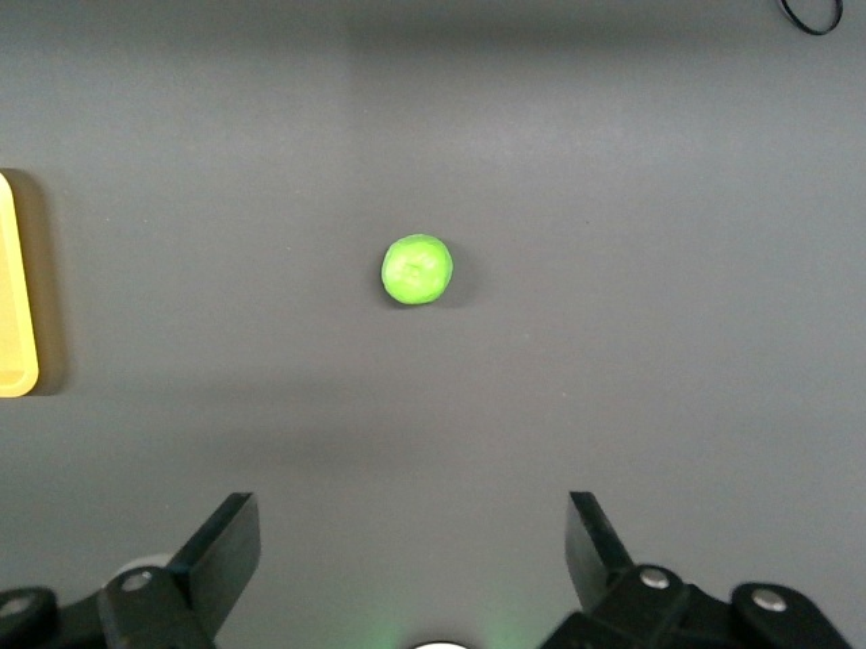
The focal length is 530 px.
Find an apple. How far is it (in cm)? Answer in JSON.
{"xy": [417, 269], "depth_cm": 52.1}
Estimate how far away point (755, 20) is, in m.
0.543
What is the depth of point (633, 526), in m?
0.657
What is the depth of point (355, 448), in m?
0.639
